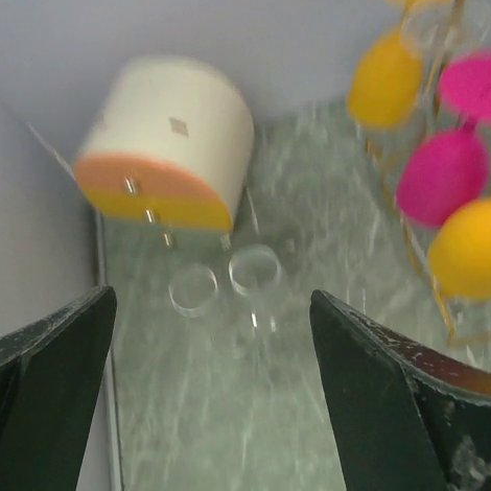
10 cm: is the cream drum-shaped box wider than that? Yes
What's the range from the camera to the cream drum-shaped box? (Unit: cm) 48.9
